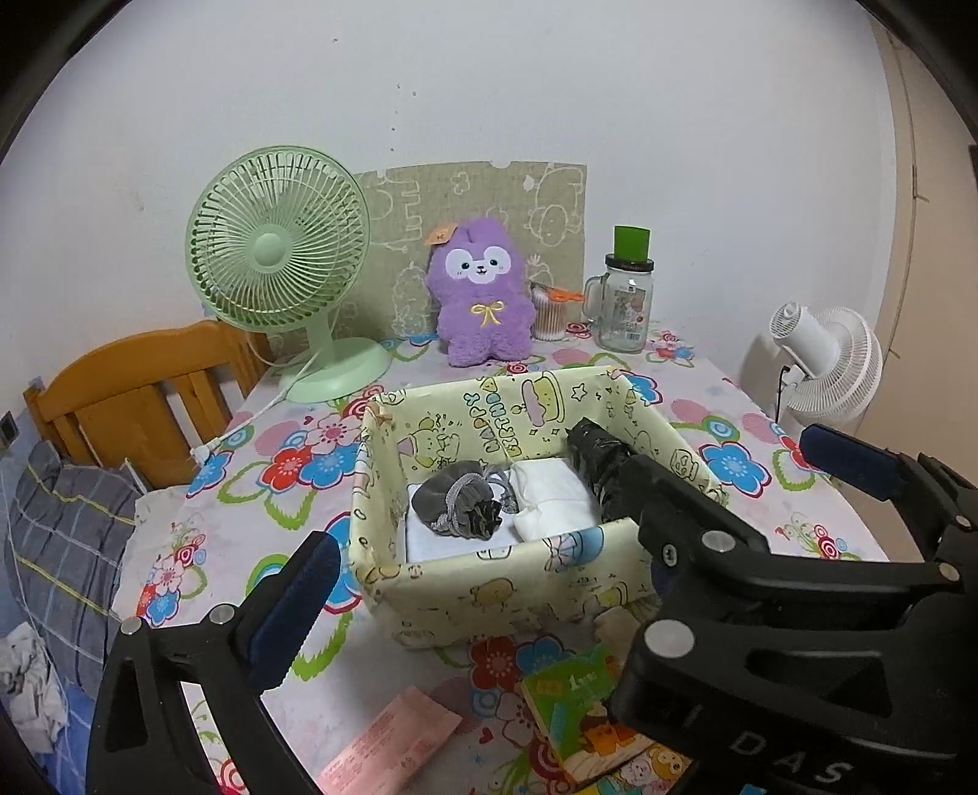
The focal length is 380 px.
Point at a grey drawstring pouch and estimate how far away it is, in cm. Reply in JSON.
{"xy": [459, 505], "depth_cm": 25.0}
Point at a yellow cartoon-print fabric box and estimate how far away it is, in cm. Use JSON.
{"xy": [489, 587], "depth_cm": 15.4}
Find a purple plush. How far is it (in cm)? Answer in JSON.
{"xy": [480, 294], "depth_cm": 47.5}
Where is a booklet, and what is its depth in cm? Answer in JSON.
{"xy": [581, 716], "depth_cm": 14.7}
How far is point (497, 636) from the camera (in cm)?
20.3
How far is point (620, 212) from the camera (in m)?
0.54
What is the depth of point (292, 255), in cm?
31.3
